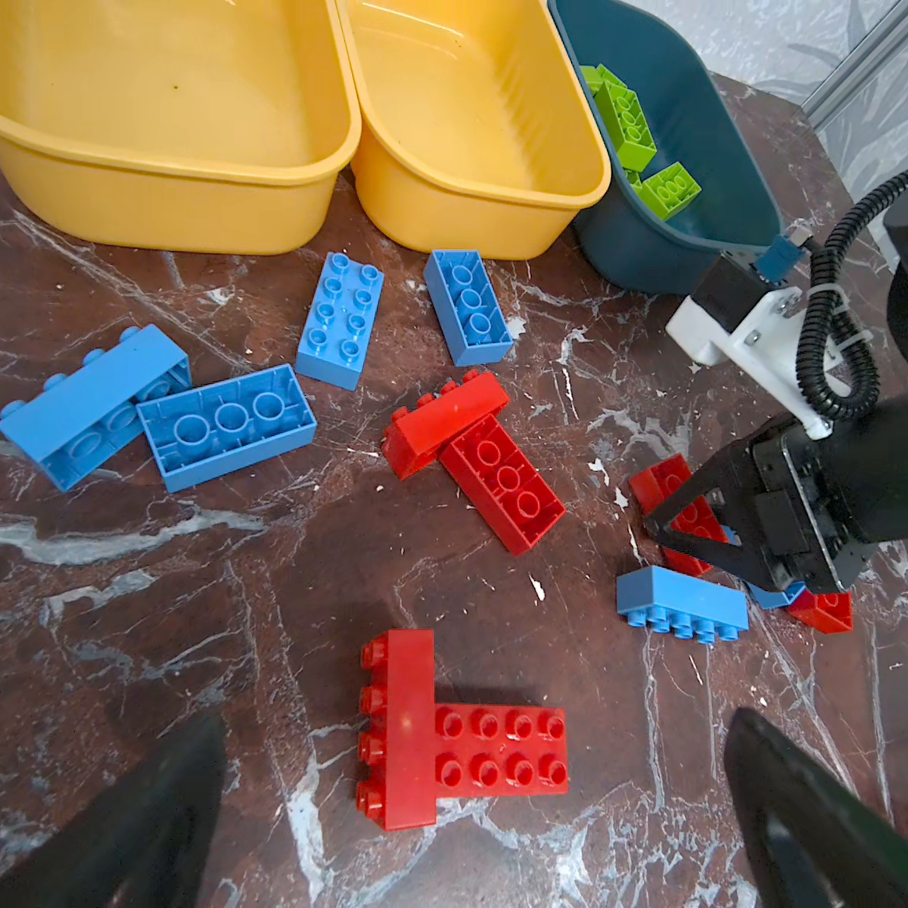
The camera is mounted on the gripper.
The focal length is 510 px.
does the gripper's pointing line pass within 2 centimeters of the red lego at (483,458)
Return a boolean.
false

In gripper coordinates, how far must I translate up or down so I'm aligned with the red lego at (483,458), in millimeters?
39 millimeters down

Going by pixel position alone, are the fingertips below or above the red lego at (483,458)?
below

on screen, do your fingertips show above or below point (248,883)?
above

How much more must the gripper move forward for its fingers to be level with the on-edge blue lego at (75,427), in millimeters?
~112 millimeters

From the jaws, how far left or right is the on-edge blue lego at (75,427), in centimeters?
14.5 centimeters to the left

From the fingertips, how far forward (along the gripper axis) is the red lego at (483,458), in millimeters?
~182 millimeters

